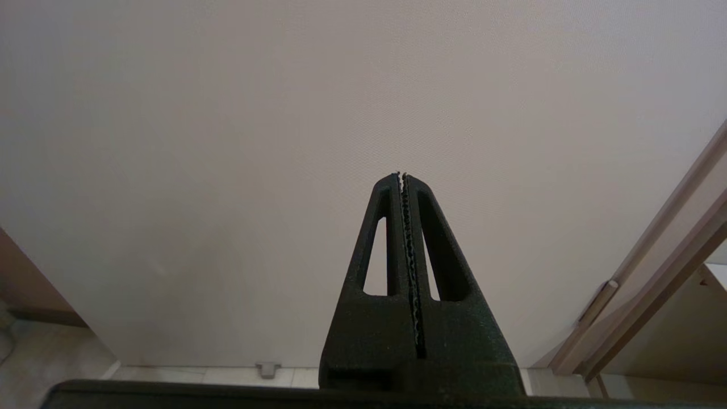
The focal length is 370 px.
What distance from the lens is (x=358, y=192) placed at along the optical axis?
0.41 m

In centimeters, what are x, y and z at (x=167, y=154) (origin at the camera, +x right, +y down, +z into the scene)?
(-21.0, -5.5, 38.7)

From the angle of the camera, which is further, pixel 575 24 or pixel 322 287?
pixel 322 287

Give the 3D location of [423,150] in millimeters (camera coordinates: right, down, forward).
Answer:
(57, -55, 359)

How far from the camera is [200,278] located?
0.55 metres

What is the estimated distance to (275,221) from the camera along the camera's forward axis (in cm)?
45.0

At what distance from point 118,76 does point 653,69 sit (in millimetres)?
456

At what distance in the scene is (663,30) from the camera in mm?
271

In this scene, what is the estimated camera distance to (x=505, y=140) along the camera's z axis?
1.127ft

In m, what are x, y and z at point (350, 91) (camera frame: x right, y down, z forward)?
(-0.014, -0.101, 0.323)

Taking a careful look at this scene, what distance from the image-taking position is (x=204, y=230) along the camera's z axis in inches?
18.55

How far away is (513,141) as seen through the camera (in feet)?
1.13

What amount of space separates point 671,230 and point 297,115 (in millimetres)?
400

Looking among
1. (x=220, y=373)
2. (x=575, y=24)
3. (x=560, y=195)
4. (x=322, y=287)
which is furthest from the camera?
(x=220, y=373)

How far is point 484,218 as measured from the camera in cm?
41.7

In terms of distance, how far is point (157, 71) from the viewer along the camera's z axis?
324 mm

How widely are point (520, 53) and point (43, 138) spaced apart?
47.5 centimetres

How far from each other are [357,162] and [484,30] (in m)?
0.17

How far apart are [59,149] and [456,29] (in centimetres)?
42.2

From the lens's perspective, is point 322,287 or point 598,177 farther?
point 322,287

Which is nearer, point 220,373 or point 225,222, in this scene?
point 225,222

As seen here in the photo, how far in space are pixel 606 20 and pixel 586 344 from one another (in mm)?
495

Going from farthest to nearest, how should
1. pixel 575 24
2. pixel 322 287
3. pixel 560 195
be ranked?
1. pixel 322 287
2. pixel 560 195
3. pixel 575 24
